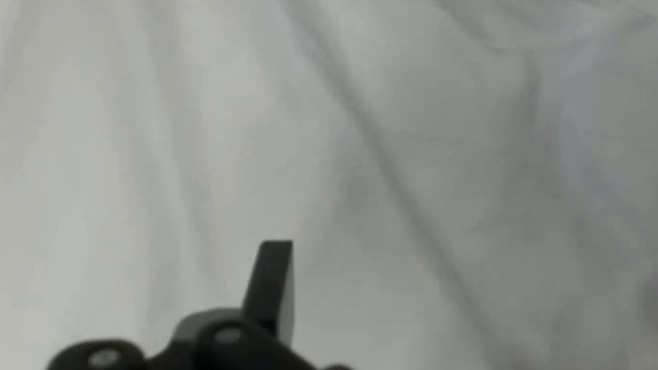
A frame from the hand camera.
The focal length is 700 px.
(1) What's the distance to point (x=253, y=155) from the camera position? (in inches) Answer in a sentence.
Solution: Point (x=253, y=155) appears at a camera distance of 9.8 in.
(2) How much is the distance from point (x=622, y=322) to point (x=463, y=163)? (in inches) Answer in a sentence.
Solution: A straight line from point (x=622, y=322) to point (x=463, y=163) would be 3.1 in long.
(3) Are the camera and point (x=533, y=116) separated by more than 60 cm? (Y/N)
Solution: N.
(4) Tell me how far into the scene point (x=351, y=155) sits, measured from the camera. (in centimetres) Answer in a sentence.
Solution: The camera sees point (x=351, y=155) at a depth of 24.4 cm.
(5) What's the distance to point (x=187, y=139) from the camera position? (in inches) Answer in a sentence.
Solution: In this image, the depth of point (x=187, y=139) is roughly 9.8 in.
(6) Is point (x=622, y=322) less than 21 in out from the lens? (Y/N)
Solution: Y.
